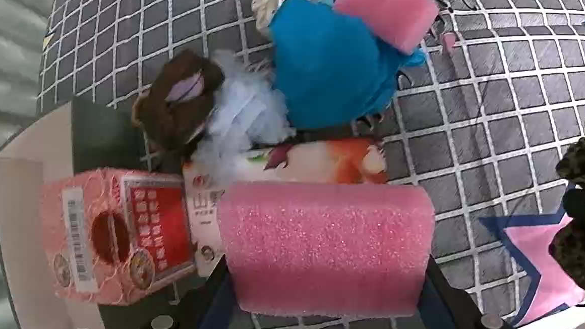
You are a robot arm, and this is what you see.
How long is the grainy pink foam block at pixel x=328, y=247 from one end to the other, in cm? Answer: 7 cm
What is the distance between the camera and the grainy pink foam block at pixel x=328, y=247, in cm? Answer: 9 cm
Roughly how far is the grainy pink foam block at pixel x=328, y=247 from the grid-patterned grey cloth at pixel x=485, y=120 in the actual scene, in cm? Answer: 22 cm
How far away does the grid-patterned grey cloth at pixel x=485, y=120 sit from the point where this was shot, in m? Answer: 0.24 m
